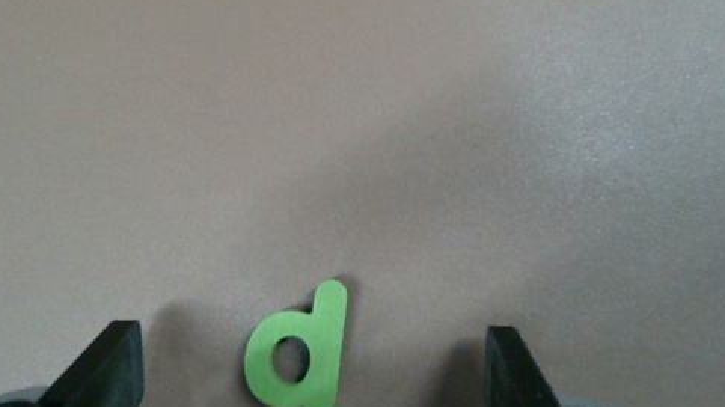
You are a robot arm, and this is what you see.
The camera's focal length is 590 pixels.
Estimate the sideways and vertical offset of the green letter from the gripper's line of sight. Answer in cm. right 0.2 centimeters, then up 1.2 centimeters
Give me the range from the camera to the green letter. Answer in cm. about 15.3 centimeters
